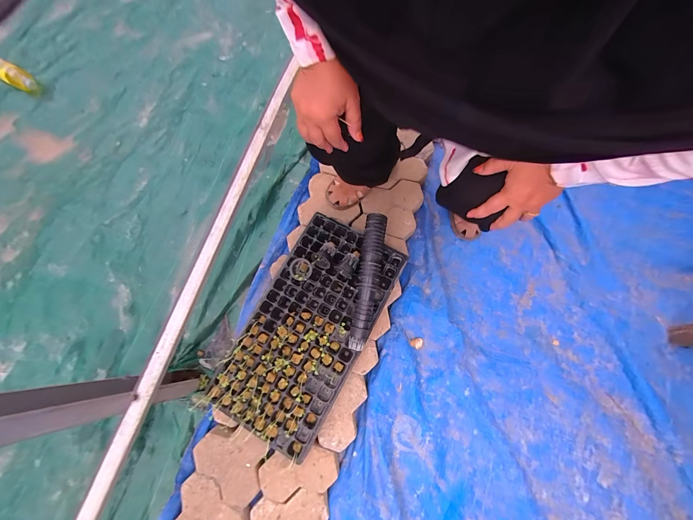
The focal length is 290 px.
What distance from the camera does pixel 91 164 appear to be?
0.993 metres

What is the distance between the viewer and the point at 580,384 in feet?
2.443

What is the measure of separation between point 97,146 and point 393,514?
4.642 feet

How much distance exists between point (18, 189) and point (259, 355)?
104.7 centimetres

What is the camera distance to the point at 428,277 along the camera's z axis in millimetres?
803

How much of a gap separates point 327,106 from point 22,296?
1.032 m

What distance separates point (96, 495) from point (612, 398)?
1117 millimetres

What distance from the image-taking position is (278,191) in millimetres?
883

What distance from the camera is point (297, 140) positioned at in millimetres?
926

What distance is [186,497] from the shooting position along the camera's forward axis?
0.688m

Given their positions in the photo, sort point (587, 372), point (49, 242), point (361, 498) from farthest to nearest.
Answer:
point (49, 242) > point (587, 372) > point (361, 498)

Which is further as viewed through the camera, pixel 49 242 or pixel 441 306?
pixel 49 242

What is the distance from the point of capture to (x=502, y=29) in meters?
0.205

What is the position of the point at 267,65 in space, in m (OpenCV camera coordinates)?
(-0.277, -0.682, 1.034)

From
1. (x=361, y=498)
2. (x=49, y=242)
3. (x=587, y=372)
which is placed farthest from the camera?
(x=49, y=242)

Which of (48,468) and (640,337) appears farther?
(640,337)

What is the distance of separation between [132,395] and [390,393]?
0.538m

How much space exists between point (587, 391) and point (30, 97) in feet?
6.753

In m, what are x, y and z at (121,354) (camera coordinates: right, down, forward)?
(-0.577, 0.243, 0.755)

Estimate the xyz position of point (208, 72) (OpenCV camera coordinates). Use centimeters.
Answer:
(-49.8, -67.8, 106.7)

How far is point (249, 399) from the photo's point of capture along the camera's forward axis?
0.682 m

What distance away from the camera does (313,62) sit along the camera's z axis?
1.239 feet
